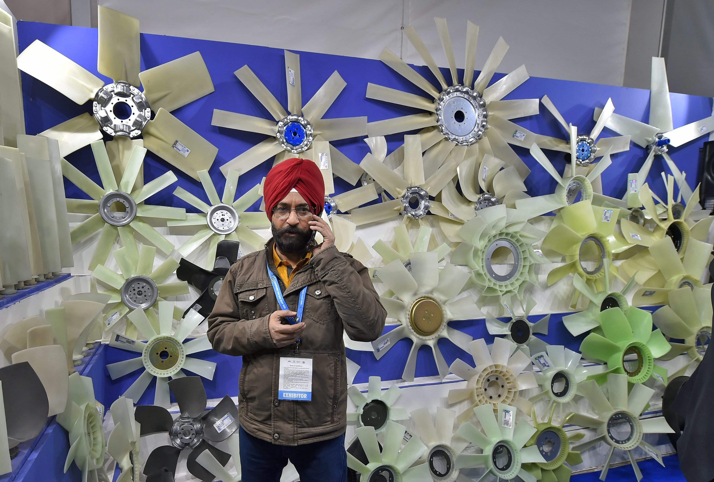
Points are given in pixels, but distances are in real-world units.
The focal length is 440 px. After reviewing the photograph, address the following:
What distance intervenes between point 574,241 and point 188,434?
257 centimetres

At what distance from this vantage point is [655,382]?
3.40m

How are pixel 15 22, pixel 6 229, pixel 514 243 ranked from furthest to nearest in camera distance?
pixel 514 243, pixel 15 22, pixel 6 229

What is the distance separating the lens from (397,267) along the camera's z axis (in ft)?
8.06

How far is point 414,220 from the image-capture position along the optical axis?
2.76 metres

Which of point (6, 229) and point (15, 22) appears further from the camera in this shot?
point (15, 22)

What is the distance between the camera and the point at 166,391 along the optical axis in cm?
218

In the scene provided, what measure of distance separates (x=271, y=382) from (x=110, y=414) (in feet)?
4.08

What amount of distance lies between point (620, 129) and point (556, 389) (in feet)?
6.47

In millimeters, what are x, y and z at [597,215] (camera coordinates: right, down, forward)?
(1659, -179, 3027)

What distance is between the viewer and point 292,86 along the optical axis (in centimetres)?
240

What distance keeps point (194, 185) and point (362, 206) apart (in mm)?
991

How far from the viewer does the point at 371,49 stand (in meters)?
3.47

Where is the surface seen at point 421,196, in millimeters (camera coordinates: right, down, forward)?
(396, -274, 2701)

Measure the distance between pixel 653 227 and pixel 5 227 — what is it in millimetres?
3923

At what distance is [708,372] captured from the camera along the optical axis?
1139 mm

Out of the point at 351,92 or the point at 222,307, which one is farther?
the point at 351,92

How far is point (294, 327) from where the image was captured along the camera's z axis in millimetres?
1340

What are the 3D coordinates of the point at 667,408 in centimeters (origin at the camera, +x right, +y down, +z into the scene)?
(223, 120, 316)

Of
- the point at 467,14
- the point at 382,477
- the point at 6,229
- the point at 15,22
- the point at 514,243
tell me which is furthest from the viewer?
the point at 467,14

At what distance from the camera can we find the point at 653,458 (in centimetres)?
330

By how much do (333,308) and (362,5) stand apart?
9.32ft

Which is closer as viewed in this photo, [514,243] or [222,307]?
[222,307]
